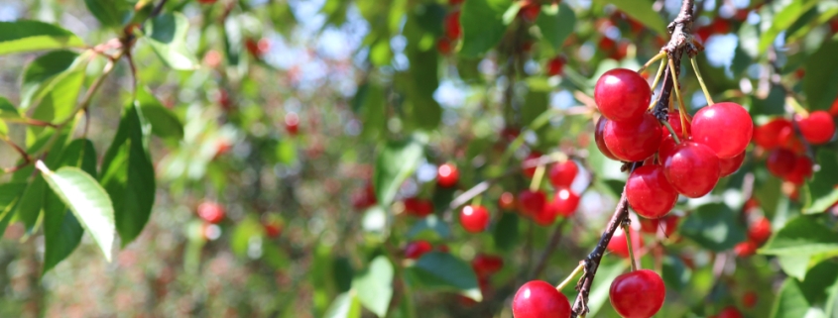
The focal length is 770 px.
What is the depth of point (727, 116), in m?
0.25
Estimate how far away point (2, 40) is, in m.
0.36
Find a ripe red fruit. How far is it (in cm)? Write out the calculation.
Position in the image: (723, 128)
Endpoints: (692, 122), (752, 134)
Apparent size = √((752 − 692)² + (134 − 122)²) = 61 px
True size ≈ 2.0 cm
Depth = focal length × true size / apparent size = 770 × 2.0 / 61 = 25.2 cm
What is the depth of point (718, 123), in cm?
25.3
